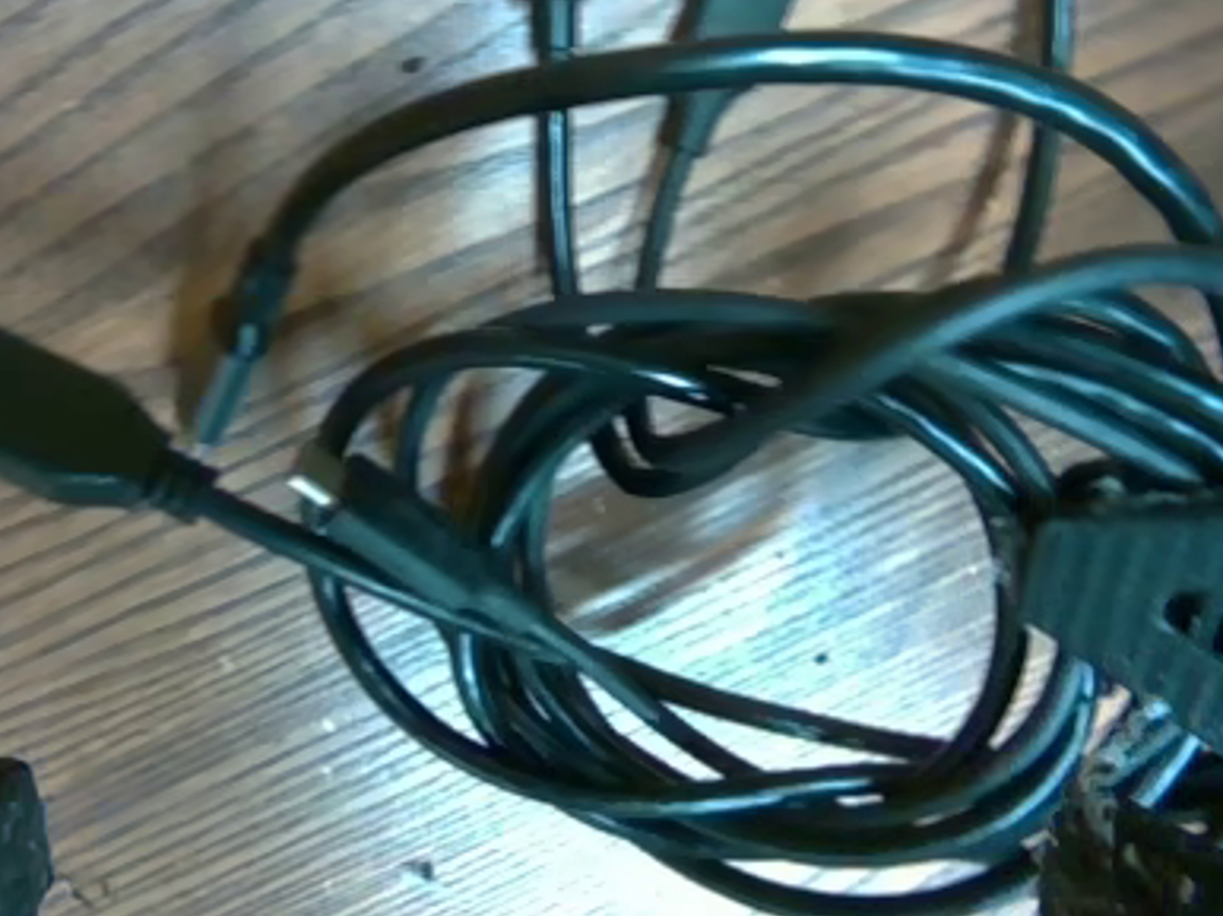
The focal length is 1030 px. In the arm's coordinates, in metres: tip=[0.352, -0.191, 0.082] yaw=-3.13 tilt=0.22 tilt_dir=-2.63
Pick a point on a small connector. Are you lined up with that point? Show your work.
Small connector: at (1, 400)
Spot straight below the gripper: (478, 569)
Offset right in the image ≈ -0.059 m
Offset up in the image ≈ 0.028 m
Image right, in the arm's axes = (cos(yaw), sin(yaw)) = (cos(-3.13), sin(-3.13)) = (-1.000, -0.012)
Image up, in the arm's axes = (-sin(yaw), cos(yaw)) = (0.012, -1.000)
Move = offset right · image right + offset up · image up = -0.059 · (-1.000, -0.012) + 0.028 · (0.012, -1.000) = (0.059, -0.027) m
New position = tip + move = (0.352, -0.191) + (0.059, -0.027) = (0.411, -0.218) m
Distance to move = √(0.059² + (-0.027)²) = 0.065 m
Lined up (within 0.02 m)? 0.065 ≥ 0.02, so no
